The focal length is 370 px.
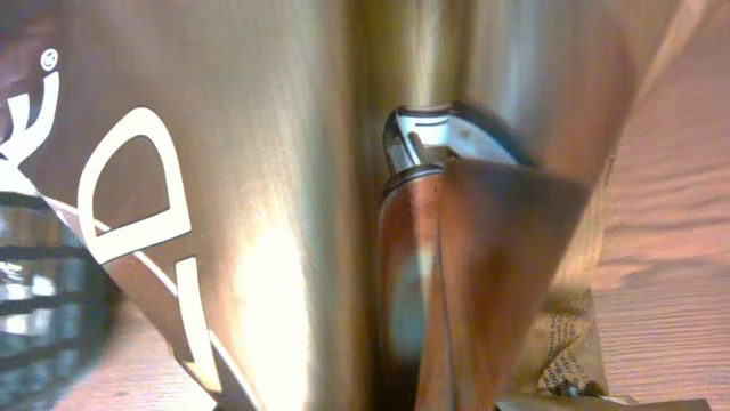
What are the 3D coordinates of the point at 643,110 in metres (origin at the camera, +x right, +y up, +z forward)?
(0.242, 0.080, 0.313)

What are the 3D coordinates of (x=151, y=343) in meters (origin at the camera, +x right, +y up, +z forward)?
(-0.192, -0.127, 0.335)

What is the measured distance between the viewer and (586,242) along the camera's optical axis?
30.4 cm

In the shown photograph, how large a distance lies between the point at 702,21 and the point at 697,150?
115 millimetres

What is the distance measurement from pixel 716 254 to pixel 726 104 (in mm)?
125

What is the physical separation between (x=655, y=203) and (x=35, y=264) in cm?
53.0

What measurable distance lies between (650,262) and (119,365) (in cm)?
47.0

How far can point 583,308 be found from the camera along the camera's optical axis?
0.979 feet

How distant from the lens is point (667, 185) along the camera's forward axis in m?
0.304

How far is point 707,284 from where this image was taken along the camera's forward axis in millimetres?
293

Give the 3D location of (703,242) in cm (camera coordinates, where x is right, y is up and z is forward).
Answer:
(27.6, -3.1, 29.7)

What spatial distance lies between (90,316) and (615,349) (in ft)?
1.489

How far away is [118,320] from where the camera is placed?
0.341 metres

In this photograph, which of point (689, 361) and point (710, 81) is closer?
point (689, 361)

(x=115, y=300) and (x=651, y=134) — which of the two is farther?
(x=115, y=300)

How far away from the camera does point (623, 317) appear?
296 millimetres

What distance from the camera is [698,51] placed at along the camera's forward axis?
1.032 ft

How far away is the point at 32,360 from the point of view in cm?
31.6

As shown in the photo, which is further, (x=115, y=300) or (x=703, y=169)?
(x=115, y=300)

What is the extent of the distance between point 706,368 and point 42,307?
548 millimetres

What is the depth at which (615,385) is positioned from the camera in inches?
11.46
